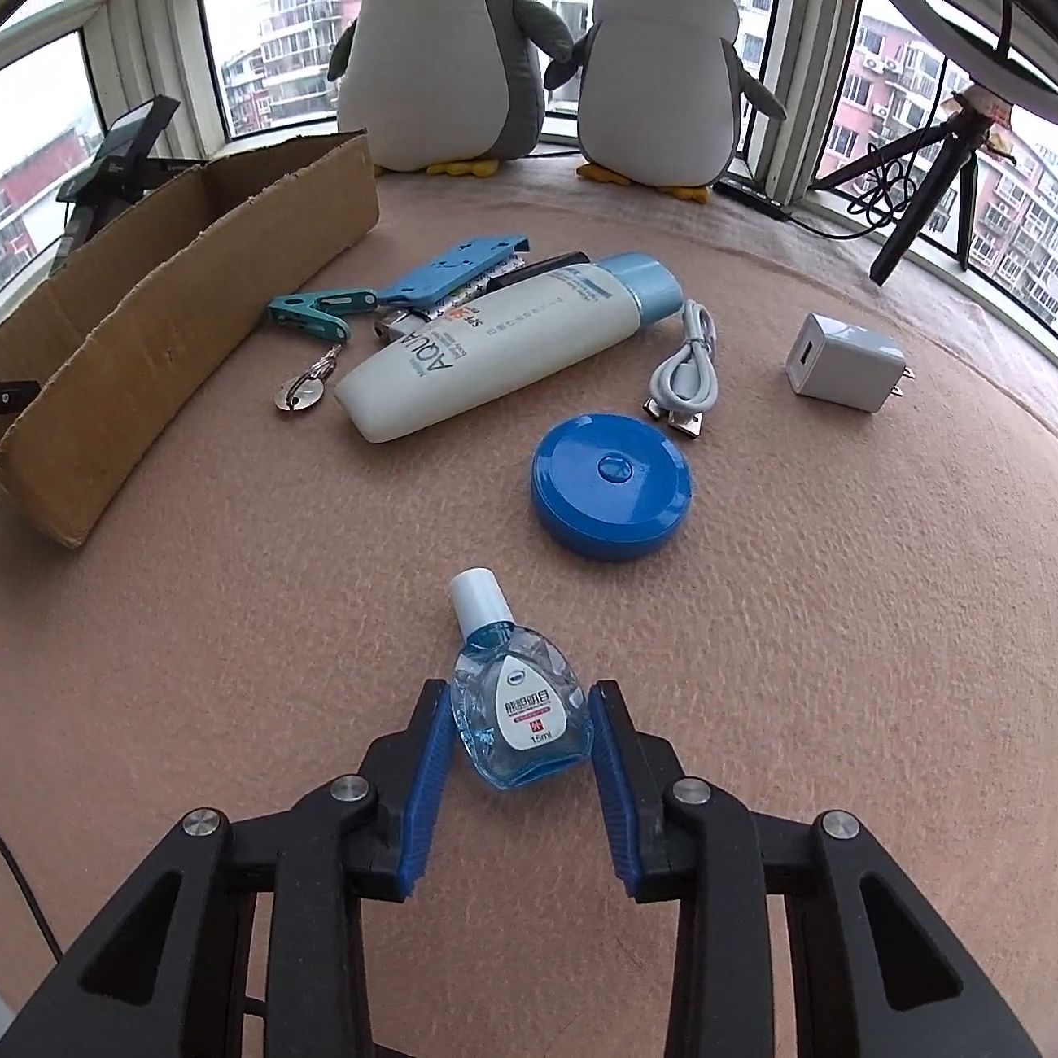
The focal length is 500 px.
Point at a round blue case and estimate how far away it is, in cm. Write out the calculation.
Location: (611, 487)
Endpoints: (530, 487), (692, 487)
Size in pixels = 692 - 530 = 162 px
Physical size ≈ 4.9 cm
Distance = focal length * physical size / size in pixels = 500 * 4.9 / 162 = 15.1 cm
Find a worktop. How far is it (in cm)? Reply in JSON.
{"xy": [884, 611], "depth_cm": 14.1}
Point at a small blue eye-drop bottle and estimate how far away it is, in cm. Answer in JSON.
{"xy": [518, 709], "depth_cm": 10.8}
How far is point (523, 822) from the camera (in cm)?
11.4
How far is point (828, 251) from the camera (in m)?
0.275
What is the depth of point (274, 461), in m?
0.165
